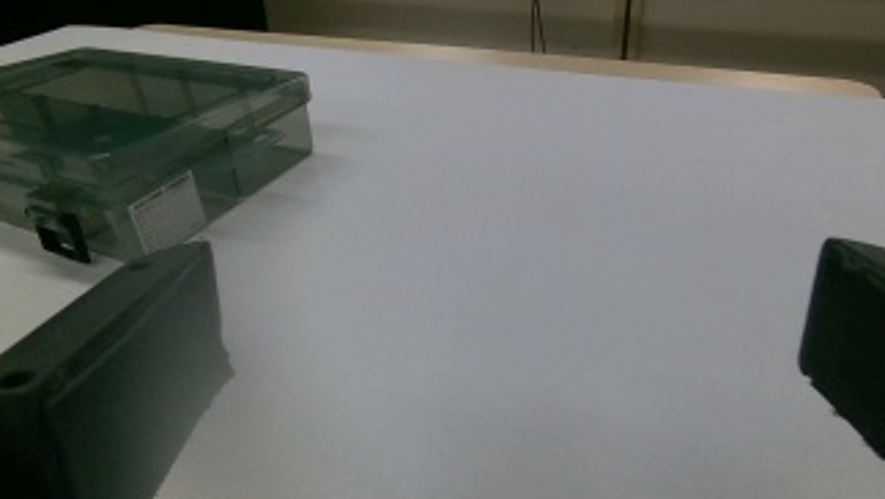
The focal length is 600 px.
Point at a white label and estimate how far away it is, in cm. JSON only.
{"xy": [165, 212], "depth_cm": 26.4}
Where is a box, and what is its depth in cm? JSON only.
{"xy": [173, 146], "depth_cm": 26.4}
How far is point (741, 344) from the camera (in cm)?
20.3
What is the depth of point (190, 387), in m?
0.08
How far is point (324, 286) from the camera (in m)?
0.24
